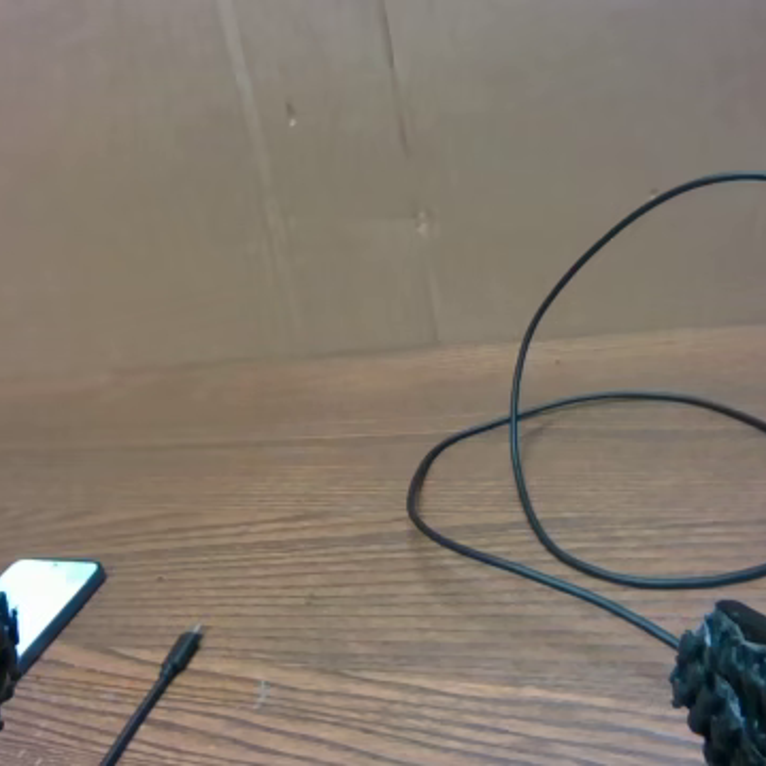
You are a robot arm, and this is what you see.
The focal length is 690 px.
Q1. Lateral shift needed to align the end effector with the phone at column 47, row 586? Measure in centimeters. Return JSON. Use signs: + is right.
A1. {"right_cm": -20.0}

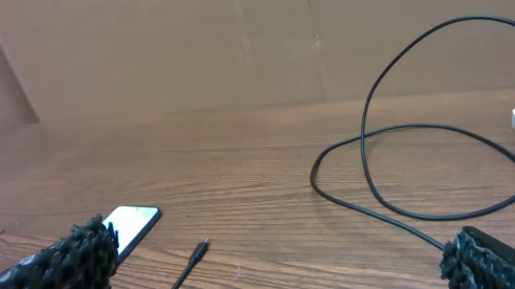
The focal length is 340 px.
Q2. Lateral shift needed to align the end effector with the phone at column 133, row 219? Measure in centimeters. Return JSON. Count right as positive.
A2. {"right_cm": -20.0}

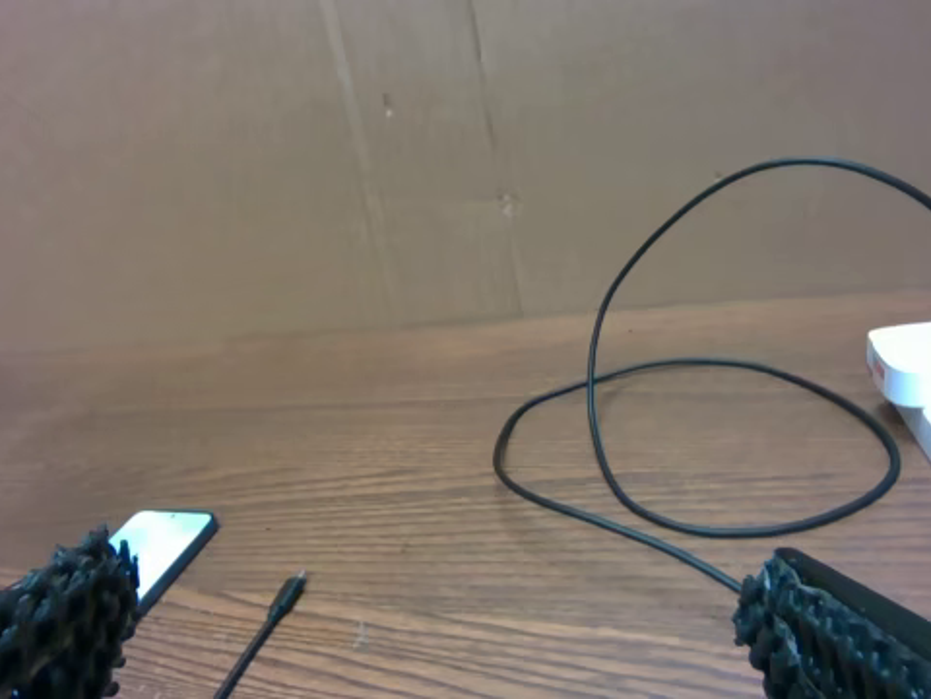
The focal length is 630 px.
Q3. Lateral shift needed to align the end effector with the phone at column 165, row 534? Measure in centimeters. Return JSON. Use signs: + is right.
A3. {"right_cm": -20.0}

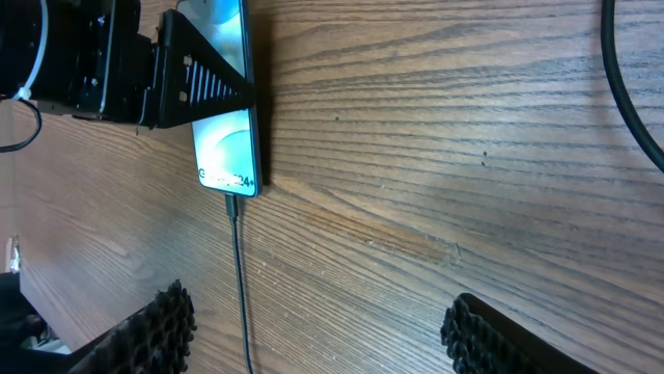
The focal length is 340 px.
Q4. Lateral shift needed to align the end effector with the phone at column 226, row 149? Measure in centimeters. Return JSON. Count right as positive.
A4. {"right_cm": -8.6}

